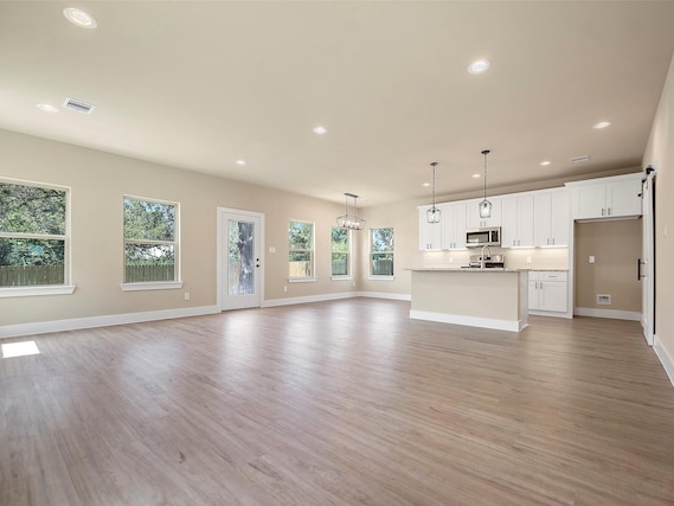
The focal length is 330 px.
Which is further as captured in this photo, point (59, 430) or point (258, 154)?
point (258, 154)

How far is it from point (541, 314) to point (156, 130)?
24.6ft

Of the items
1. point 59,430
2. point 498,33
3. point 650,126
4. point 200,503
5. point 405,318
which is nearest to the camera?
point 200,503

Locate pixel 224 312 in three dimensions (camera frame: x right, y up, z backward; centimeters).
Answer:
(-237, -125, -698)

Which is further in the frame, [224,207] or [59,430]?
[224,207]

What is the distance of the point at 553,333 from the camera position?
4.73 meters

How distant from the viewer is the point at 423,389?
2.66 meters

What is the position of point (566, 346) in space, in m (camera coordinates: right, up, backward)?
(2.87, -1.16, -3.98)

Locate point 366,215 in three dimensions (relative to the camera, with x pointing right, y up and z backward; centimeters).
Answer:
(96, 121, -1037)

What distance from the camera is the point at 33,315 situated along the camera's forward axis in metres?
4.87

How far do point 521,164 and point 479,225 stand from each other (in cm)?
198

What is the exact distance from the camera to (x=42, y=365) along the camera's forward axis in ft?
11.2

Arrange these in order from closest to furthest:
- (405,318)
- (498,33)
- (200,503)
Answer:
1. (200,503)
2. (498,33)
3. (405,318)

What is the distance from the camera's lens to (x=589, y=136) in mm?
4509

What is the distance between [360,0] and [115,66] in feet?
7.76

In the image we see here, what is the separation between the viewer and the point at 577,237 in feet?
21.3

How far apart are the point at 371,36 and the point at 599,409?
3269mm

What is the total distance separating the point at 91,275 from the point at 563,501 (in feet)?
20.9

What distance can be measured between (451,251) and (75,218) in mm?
7677

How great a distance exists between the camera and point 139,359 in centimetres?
358

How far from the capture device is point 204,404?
2437 mm

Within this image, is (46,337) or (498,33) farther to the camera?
(46,337)

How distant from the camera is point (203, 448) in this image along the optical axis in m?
1.87
